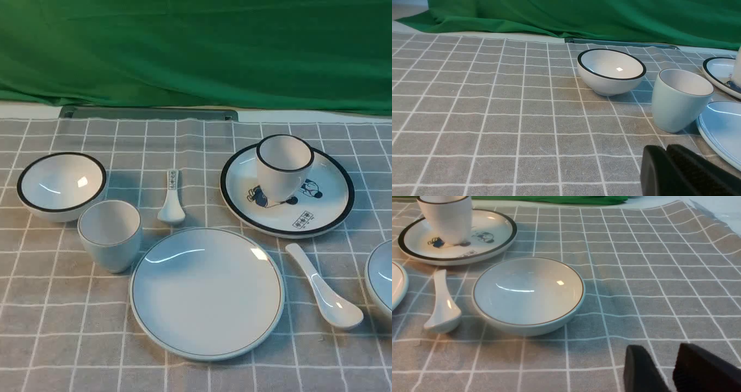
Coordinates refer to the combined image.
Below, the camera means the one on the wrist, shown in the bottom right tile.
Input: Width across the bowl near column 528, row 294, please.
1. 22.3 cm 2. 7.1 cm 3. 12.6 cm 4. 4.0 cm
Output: 3
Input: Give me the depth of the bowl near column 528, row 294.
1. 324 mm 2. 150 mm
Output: 1
